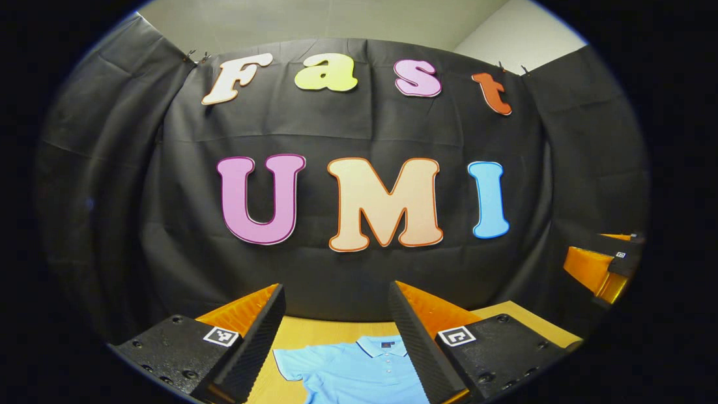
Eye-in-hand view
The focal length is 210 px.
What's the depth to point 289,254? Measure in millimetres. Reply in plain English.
Point 289,254 is at a depth of 575 mm.
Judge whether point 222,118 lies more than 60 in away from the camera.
No.
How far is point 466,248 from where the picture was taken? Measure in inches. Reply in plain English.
In camera coordinates, point 466,248 has a depth of 22.6 in.
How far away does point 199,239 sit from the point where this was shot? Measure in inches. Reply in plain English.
From the viewpoint of this photo, point 199,239 is 21.9 in away.
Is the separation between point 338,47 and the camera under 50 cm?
No.
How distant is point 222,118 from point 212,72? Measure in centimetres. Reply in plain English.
The estimated distance from point 222,118 to point 212,72 is 44.2 cm.
